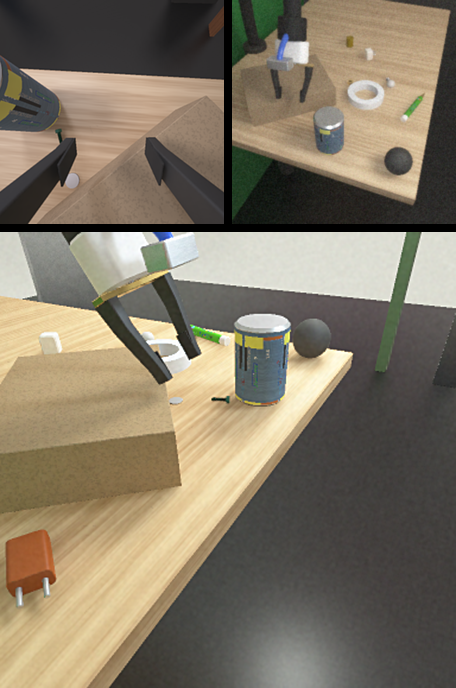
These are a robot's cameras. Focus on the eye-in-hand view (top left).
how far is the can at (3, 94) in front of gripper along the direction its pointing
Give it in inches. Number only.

0.4

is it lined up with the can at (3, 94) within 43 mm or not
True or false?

False.

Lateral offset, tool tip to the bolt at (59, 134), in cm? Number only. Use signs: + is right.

-8.1

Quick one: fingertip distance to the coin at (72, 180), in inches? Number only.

4.6

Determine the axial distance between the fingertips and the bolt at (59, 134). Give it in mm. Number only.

76

